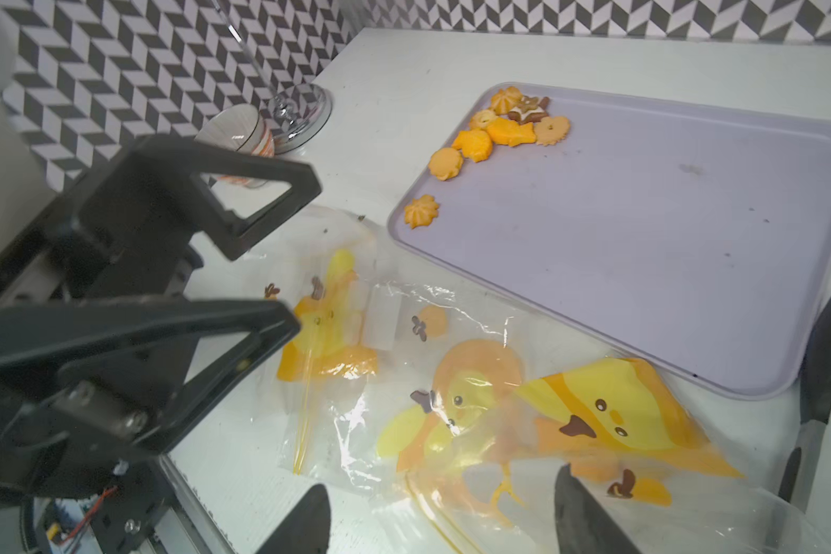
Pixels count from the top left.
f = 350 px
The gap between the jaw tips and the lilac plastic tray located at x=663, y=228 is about 34.5 centimetres.
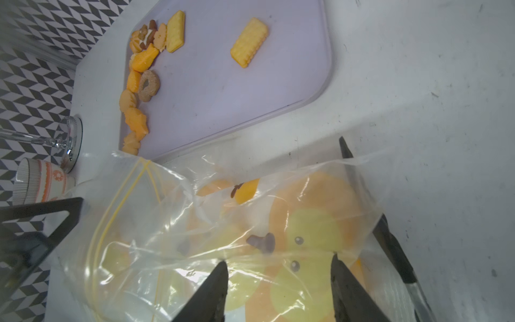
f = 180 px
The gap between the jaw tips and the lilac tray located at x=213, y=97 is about 20.4 centimetres.
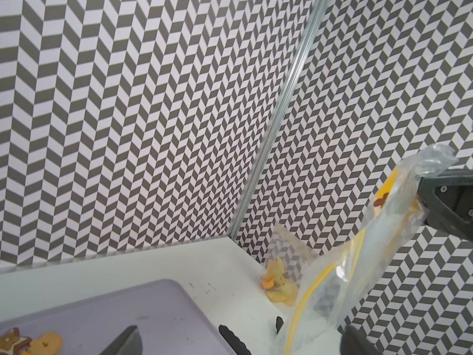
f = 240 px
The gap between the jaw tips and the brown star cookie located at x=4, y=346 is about 41.9 centimetres.
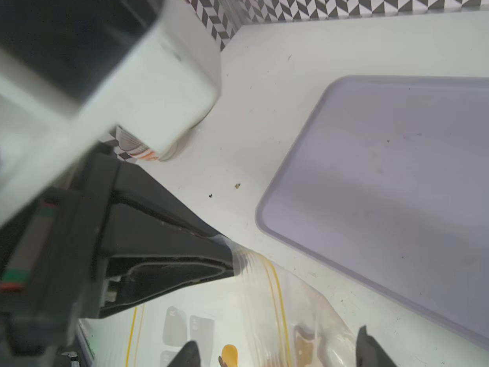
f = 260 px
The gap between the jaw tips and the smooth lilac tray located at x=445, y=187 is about 28.6 centimetres.
